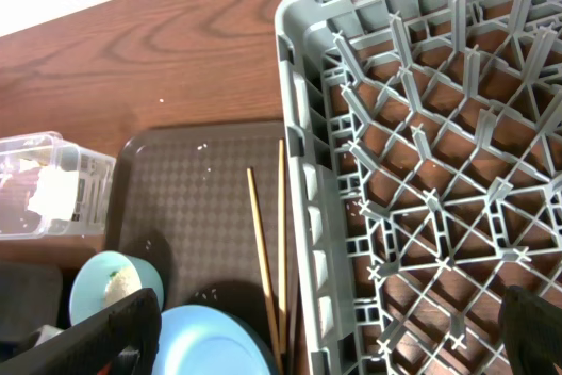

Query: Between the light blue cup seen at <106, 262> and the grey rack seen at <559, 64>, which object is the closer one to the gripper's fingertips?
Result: the grey rack
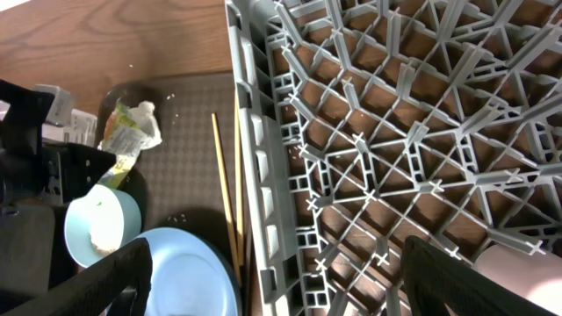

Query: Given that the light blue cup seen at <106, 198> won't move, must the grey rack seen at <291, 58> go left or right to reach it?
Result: left
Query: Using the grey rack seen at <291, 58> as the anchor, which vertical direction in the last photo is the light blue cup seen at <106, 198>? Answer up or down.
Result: down
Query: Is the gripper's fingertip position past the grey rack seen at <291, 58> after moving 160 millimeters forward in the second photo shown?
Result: no
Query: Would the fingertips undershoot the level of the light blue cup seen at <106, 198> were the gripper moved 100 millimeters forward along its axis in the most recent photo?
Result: yes
